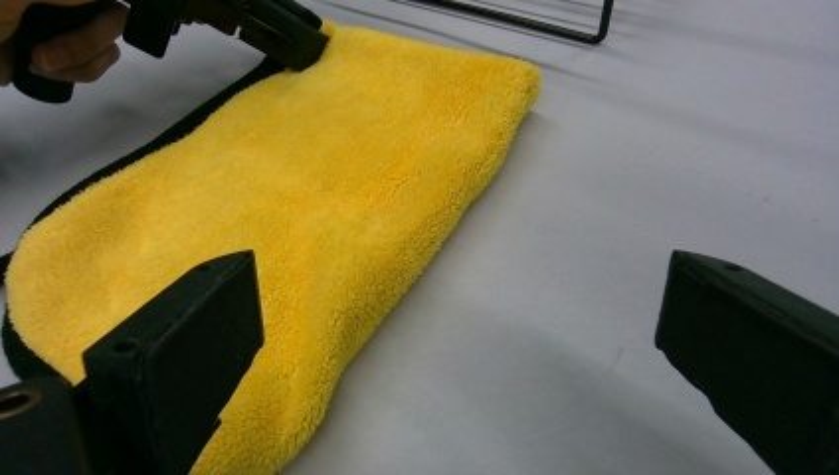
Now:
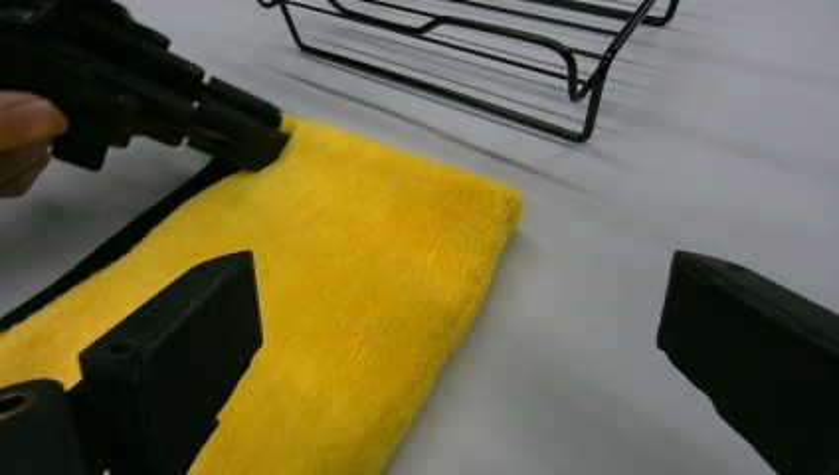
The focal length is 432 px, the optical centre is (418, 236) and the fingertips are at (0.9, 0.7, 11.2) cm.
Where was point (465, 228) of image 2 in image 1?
[489, 97]
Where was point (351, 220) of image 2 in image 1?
[387, 99]
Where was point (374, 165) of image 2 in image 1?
[409, 55]
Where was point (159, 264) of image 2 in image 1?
[218, 140]
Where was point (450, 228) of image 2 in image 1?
[476, 99]
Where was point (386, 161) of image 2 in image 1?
[419, 51]
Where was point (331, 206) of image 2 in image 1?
[370, 90]
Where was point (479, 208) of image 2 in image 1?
[502, 80]
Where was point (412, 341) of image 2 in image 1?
[442, 178]
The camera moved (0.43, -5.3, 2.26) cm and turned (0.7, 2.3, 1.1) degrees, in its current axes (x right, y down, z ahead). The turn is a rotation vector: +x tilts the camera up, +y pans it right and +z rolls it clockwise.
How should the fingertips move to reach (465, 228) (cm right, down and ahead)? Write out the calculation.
Same point in image 1: (489, 97)
Lens distortion: small
Without the rotation = (489, 97) rotated by (-0.7, -2.3, -1.1) degrees = (468, 102)
Disparity in y = 102 - 228 = -126 px
Pixels from centre = 102 - 236 = -134 px
Depth = (focal length * move down - pixels from centre * move ahead) / disparity = (432 * (-5.3) - (-134) * 2.26) / (-126) = (-2289.6 - (-302.84)) / (-126) = -1986.76 / (-126) = 15.8 cm
Right of the camera = (x - centre x) * depth / focal length = (465 - 418) * 15.8 / 432 = 1.7 cm
Down from the camera = (y - centre y) * depth / focal length = (228 - 236) * 15.8 / 432 = -0.3 cm
Offset = (right, down, depth) - fingertips = (1.7, -0.3, 15.8) - (0.9, 0.7, 11.2) = (0.8, -1.0, 4.6) cm
Between the fingers? no
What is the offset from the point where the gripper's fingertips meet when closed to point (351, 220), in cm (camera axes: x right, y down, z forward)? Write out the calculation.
Same point in image 1: (387, 99)
Lens distortion: small
Without the rotation = (387, 99) rotated by (-0.7, -2.3, -1.1) degrees = (367, 105)
Disparity in y = 105 - 220 = -115 px
Pixels from centre = 105 - 236 = -131 px
Depth = (focal length * move down - pixels from centre * move ahead) / disparity = (432 * (-5.3) - (-131) * 2.26) / (-115) = (-2289.6 - (-296.06)) / (-115) = -1993.54 / (-115) = 17.3 cm
Right of the camera = (x - centre x) * depth / focal length = (351 - 418) * 17.3 / 432 = -2.7 cm
Down from the camera = (y - centre y) * depth / focal length = (220 - 236) * 17.3 / 432 = -0.6 cm
Offset = (right, down, depth) - fingertips = (-2.7, -0.6, 17.3) - (0.9, 0.7, 11.2) = (-3.6, -1.3, 6.1) cm
Between the fingers? no
